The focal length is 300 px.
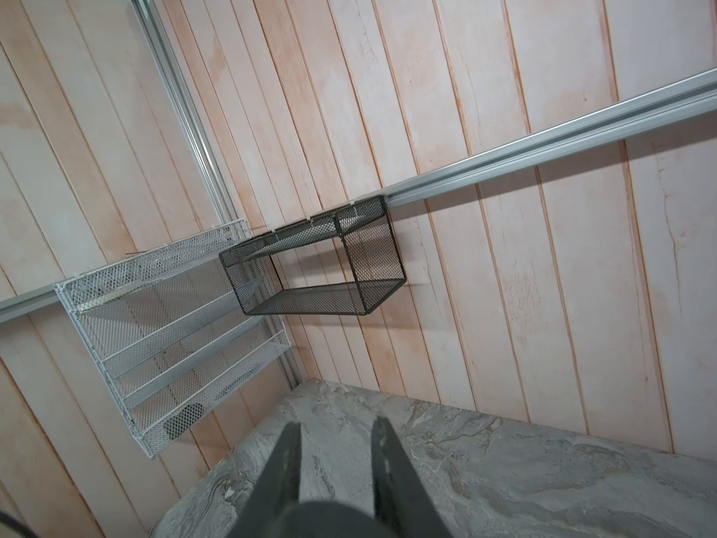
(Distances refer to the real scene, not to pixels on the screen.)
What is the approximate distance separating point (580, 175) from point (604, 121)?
0.071 metres

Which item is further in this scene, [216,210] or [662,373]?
[216,210]

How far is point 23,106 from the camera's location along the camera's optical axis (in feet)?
1.598

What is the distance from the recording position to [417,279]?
523mm

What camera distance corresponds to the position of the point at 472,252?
453 millimetres

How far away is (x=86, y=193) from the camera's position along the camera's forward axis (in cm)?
54.3

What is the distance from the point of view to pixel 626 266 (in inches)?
14.10

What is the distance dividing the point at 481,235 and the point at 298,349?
0.570m

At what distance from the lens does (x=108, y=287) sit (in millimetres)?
465

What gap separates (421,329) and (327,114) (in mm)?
388

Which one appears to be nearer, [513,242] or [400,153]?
[513,242]

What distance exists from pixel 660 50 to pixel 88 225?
838mm

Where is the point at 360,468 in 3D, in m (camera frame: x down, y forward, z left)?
(0.311, 0.508, -0.001)

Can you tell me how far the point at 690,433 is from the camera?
0.377 meters

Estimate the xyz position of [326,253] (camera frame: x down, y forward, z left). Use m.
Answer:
(-0.029, 0.616, 0.070)

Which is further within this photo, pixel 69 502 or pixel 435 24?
pixel 69 502

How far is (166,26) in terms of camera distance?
0.673 meters

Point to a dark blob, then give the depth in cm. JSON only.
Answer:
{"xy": [335, 517], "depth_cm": 6.2}
